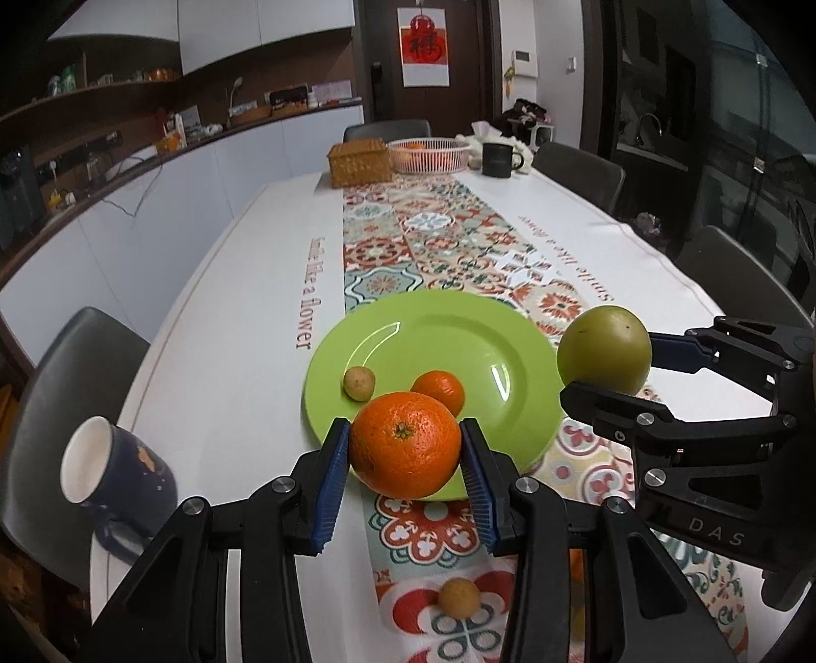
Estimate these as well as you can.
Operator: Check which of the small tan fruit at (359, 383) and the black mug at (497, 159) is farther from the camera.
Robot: the black mug
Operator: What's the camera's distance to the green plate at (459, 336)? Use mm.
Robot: 303mm
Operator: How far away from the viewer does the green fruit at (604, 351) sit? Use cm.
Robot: 11cm
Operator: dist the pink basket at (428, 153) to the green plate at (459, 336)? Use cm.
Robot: 65cm
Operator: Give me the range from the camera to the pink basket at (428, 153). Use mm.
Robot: 713mm
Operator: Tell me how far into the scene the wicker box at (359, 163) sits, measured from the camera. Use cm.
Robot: 69cm
